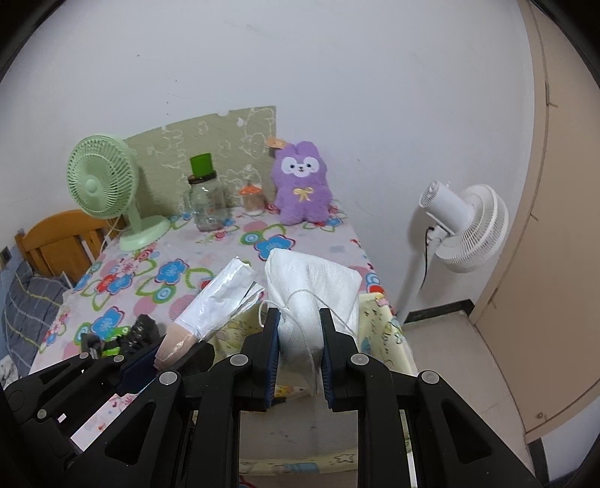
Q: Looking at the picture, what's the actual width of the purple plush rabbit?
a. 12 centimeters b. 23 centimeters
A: a. 12 centimeters
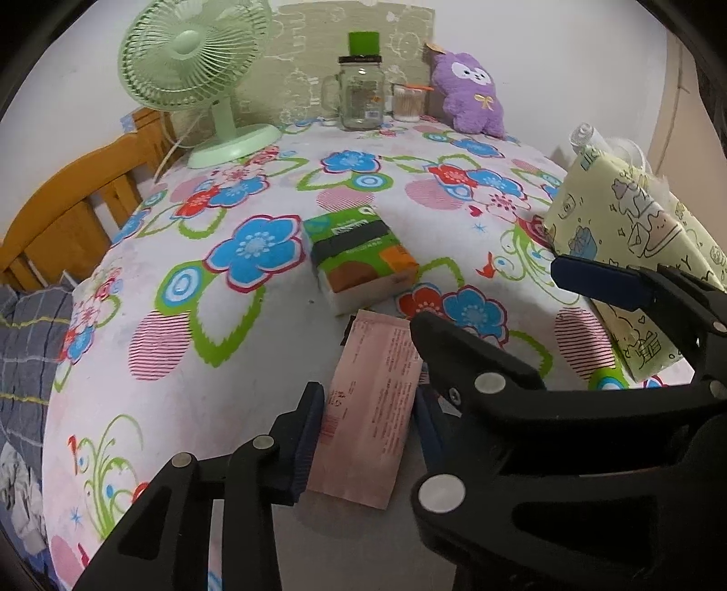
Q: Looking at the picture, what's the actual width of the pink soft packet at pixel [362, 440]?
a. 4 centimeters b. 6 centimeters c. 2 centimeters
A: a. 4 centimeters
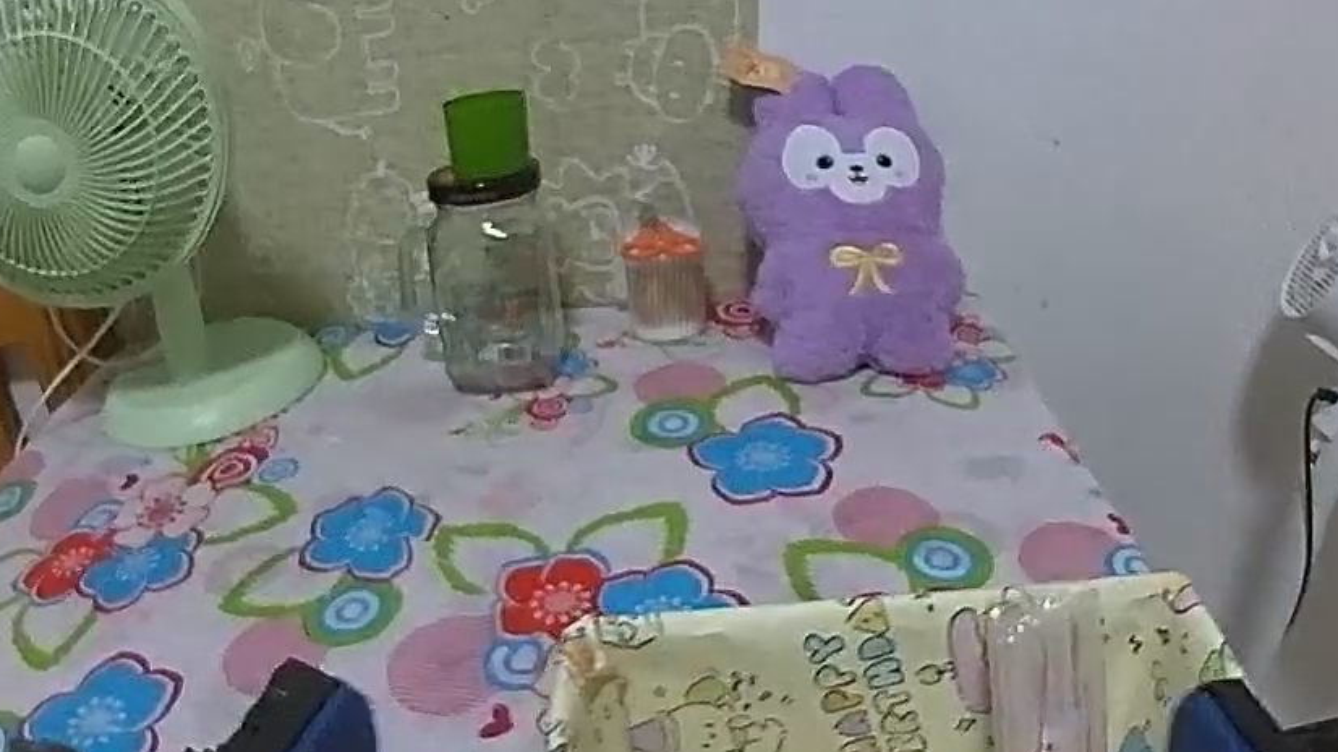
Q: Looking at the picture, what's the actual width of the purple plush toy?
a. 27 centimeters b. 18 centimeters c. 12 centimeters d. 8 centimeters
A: c. 12 centimeters
